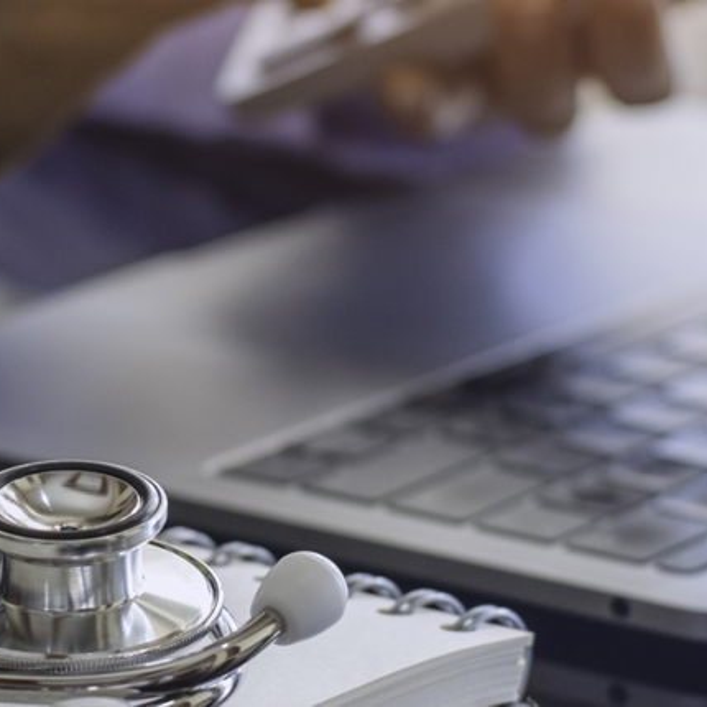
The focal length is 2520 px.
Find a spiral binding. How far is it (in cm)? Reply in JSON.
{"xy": [355, 582], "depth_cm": 42.0}
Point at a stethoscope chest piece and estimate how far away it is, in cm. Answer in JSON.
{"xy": [69, 574], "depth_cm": 36.1}
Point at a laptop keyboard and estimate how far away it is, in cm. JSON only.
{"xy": [630, 426], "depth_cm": 58.5}
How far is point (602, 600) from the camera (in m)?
0.455
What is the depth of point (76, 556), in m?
0.357
